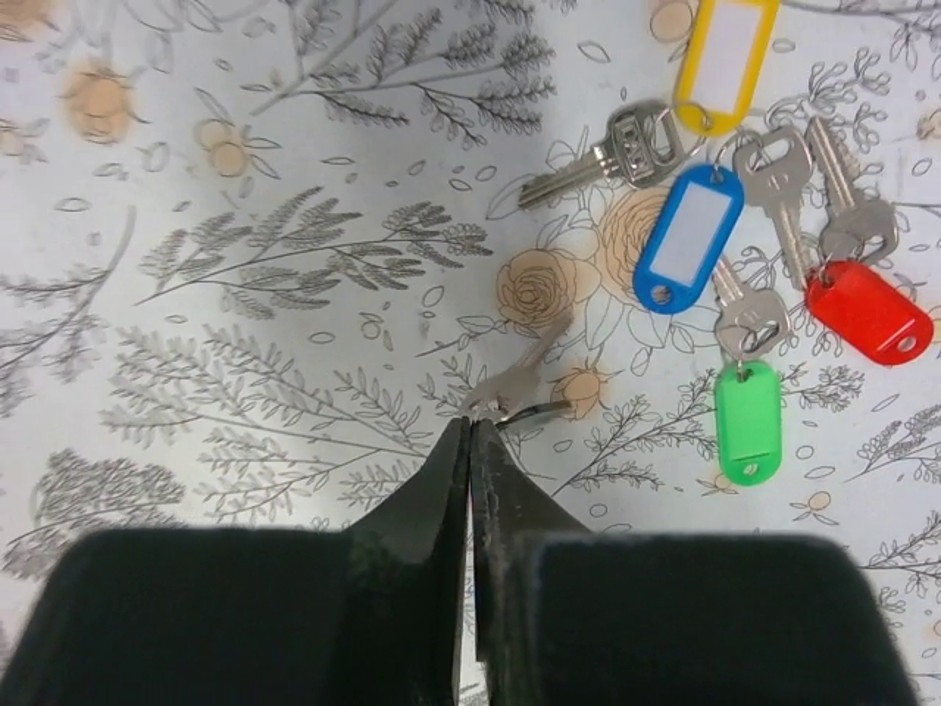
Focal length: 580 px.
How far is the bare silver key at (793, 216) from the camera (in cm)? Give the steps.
Actual size ≈ 4.7 cm
Edge pixels: (763, 136), (812, 266)
Size in the image = √((812 - 763)² + (266 - 136)²) = 139 px
Distance = focal length · actual size / size in the image = 580 · 4.7 / 139 = 19.6 cm
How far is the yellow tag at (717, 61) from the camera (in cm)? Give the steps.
Actual size ≈ 2.3 cm
Edge pixels: (687, 53), (760, 73)
Size in the image = √((760 - 687)² + (73 - 53)²) = 76 px
Distance = focal length · actual size / size in the image = 580 · 2.3 / 76 = 17.6 cm
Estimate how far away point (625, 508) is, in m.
0.21
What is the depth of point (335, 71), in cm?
16.9
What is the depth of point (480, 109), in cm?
17.4
